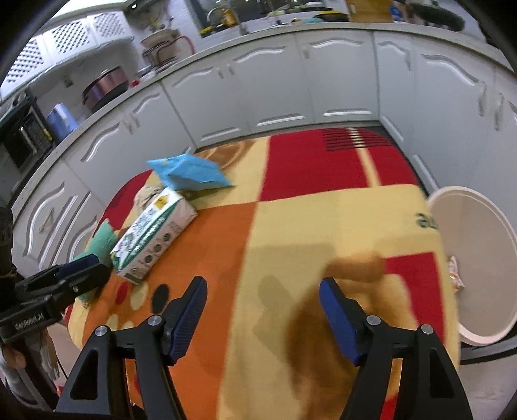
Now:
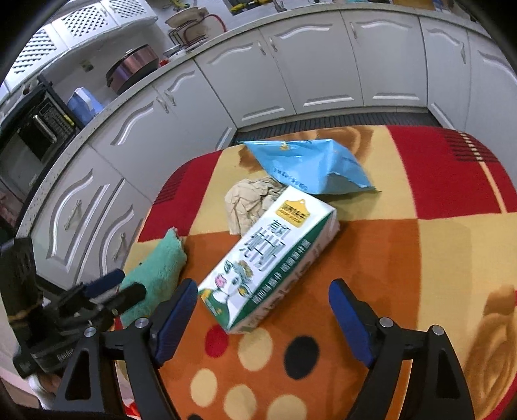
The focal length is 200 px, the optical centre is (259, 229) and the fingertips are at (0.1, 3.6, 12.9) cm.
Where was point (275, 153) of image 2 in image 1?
[163, 167]
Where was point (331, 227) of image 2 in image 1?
[182, 211]
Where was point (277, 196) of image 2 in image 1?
[159, 194]
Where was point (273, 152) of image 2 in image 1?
[162, 166]
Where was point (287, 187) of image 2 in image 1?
[165, 188]
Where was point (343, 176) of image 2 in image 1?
[185, 177]
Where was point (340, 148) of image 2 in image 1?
[189, 159]
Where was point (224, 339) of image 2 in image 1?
[125, 290]
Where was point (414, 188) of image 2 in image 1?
[266, 179]
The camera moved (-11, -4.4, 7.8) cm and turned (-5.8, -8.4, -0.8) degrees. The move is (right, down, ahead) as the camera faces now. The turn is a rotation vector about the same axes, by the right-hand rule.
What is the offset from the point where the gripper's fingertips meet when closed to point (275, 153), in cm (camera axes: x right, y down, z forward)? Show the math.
Same point in image 1: (163, 167)
Lens distortion: too large to triangulate
Depth ≈ 16.9 cm
Right of the camera ≈ 1.4 cm
Down from the camera ≈ -6.7 cm
From the fingertips = (right, down, depth) - fingertips = (1.4, -6.7, 16.9) - (0.1, 3.6, 12.9) = (1.3, -10.3, 4.0) cm
Would closing now pinch that exact spot? no
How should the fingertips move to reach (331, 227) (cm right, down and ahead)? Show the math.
Same point in image 1: (182, 211)
Lens distortion: too large to triangulate
Depth ≈ 14.6 cm
Right of the camera ≈ 5.4 cm
Down from the camera ≈ -0.1 cm
From the fingertips = (right, down, depth) - fingertips = (5.4, -0.1, 14.6) - (0.1, 3.6, 12.9) = (5.3, -3.7, 1.7) cm
Would closing now pinch that exact spot? no
